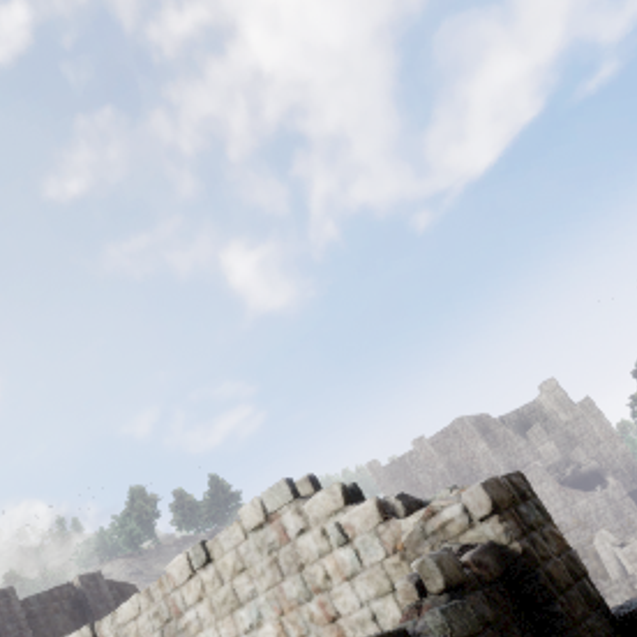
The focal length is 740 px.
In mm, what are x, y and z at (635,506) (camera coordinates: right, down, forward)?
(23712, 15513, 61837)

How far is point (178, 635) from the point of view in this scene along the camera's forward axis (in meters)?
11.8

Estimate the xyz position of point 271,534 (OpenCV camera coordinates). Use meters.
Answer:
(-0.72, 3.37, 10.90)

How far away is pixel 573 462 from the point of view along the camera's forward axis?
69.1 m

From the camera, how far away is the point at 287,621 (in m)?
10.6

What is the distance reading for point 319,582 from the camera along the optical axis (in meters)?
10.4

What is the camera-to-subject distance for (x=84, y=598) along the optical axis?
2684 cm

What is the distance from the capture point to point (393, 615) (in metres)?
9.77

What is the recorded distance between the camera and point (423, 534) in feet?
30.8

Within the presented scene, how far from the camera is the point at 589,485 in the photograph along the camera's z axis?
68.2 m

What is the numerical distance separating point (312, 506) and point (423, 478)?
65386 mm

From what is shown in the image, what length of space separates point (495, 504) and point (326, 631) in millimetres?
3227

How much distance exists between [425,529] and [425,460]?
2612 inches

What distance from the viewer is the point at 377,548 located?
1000cm

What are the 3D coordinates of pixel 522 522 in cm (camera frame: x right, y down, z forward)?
(234, 255, 918)
